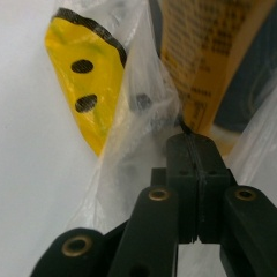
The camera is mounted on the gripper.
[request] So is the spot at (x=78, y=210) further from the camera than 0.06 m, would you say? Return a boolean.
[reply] True
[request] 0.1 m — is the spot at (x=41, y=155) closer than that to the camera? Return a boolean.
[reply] False
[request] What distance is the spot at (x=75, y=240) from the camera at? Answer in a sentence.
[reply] The z-distance from the camera to the spot at (x=75, y=240) is 0.061 m.
